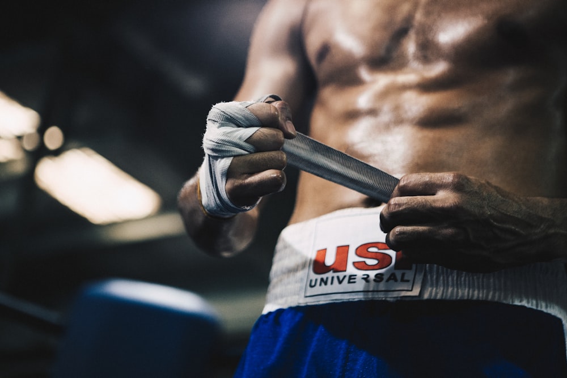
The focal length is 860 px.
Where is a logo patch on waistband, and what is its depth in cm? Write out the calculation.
Pixel: (357, 262)
Endpoints: (309, 251), (420, 278)
Span in the image = √((420 - 309)² + (278 - 251)²) = 114 px
Actual span ≈ 11.2 cm
Depth = focal length · actual span / span in the image = 860 · 11.2 / 114 = 84.5 cm
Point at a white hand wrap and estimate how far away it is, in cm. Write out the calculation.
Pixel: (223, 153)
Endpoints: (211, 215), (236, 102)
Span in the image = √((236 - 211)² + (215 - 102)²) = 116 px
Actual span ≈ 10.3 cm
Depth = focal length · actual span / span in the image = 860 · 10.3 / 116 = 76.4 cm
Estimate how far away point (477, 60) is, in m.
0.913
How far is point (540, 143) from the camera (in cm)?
86.9
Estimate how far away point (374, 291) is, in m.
0.824
